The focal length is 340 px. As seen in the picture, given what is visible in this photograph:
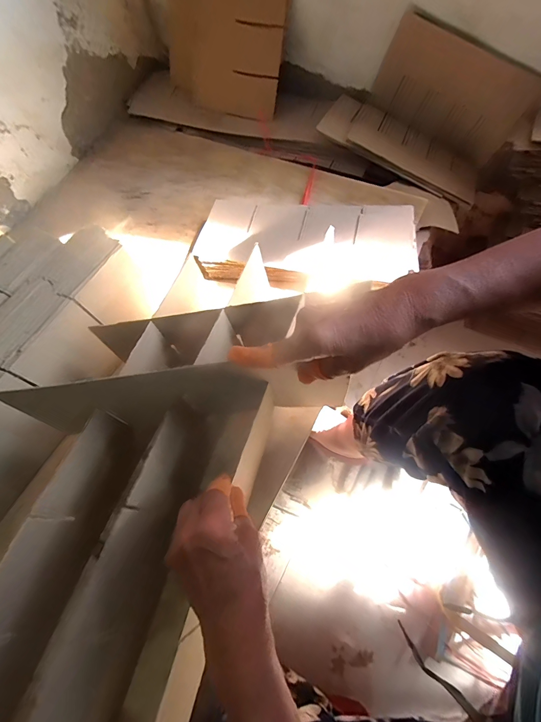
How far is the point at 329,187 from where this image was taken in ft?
2.102

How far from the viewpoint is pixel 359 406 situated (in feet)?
1.643

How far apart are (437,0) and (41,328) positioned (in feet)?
3.251

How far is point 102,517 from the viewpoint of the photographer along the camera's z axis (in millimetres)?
427

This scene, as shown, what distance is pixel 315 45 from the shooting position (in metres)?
0.683

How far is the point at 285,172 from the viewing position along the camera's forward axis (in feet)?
2.236

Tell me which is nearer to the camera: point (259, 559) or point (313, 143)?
point (259, 559)

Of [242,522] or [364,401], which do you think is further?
[364,401]

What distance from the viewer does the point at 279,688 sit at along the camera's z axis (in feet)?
0.754

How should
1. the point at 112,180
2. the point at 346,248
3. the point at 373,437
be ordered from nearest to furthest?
the point at 373,437 < the point at 346,248 < the point at 112,180

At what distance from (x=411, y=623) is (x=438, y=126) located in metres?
1.033

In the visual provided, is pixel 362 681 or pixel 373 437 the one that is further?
pixel 362 681

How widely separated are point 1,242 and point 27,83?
0.375 metres

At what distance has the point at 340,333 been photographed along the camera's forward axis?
250mm

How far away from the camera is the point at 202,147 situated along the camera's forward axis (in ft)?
2.460

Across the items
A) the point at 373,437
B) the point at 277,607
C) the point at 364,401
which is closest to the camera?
the point at 373,437

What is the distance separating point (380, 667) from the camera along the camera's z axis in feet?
1.978

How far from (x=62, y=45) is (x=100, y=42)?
92 millimetres

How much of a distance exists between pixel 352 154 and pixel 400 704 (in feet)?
3.293

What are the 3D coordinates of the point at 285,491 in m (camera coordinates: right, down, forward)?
(0.032, 0.288, 0.740)

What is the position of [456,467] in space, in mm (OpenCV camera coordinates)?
(173, 99, 313)

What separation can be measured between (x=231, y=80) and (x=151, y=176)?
0.264 meters

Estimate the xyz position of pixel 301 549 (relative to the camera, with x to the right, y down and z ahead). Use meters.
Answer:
(0.064, 0.391, 0.699)
